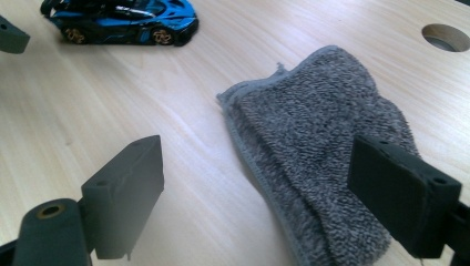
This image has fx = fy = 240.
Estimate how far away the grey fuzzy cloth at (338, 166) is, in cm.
15.3
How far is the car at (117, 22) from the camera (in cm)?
24.0
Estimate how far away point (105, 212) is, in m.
0.063
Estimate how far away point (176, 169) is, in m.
0.180
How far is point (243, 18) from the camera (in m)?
0.277
